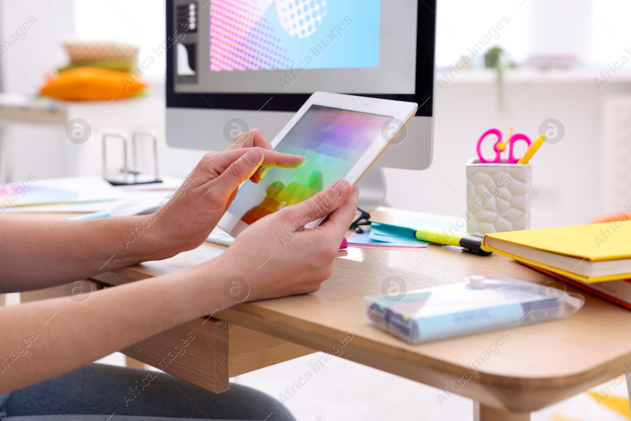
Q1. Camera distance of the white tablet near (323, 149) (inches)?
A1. 33.4 in

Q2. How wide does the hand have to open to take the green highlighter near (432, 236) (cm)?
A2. 1.7 cm

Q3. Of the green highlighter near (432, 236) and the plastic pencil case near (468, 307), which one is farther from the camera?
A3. the green highlighter

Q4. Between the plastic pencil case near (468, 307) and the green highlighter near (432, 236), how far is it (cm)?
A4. 24.9 cm

